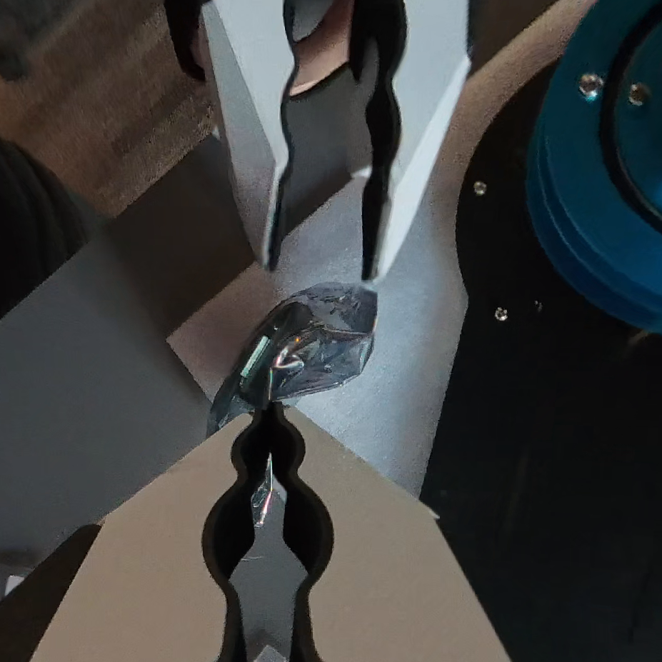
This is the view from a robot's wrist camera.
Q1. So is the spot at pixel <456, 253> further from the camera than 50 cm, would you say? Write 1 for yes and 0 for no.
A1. 0

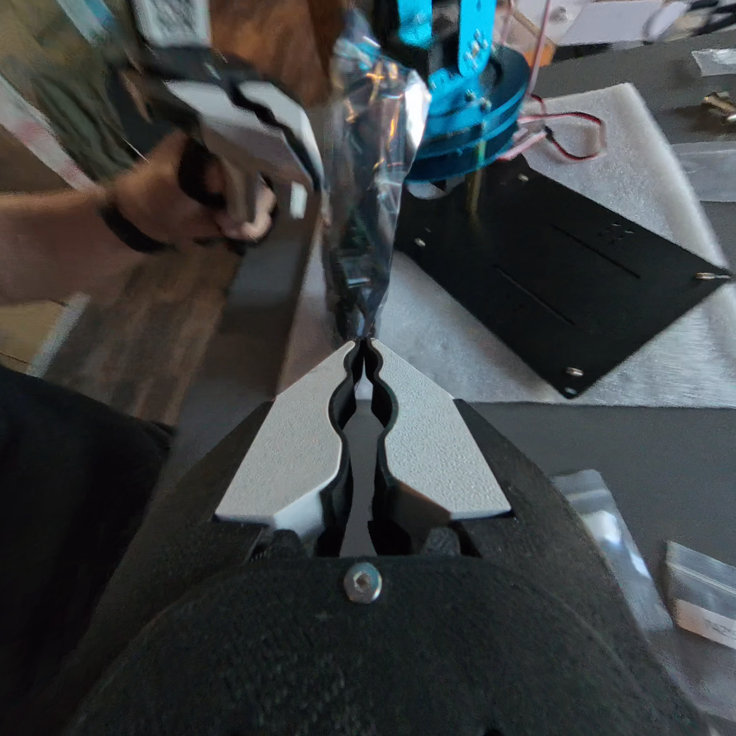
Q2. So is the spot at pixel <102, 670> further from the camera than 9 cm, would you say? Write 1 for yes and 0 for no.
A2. 0

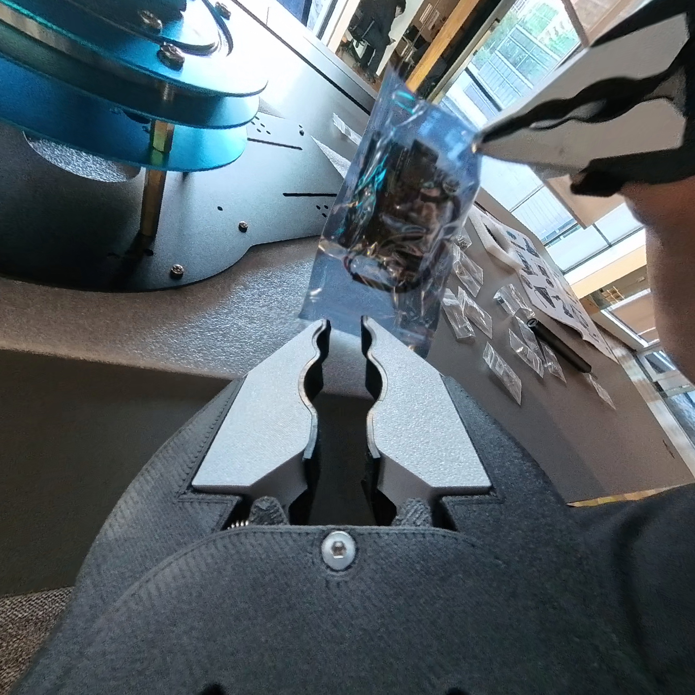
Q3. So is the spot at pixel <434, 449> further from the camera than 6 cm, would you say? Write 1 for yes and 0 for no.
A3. 1

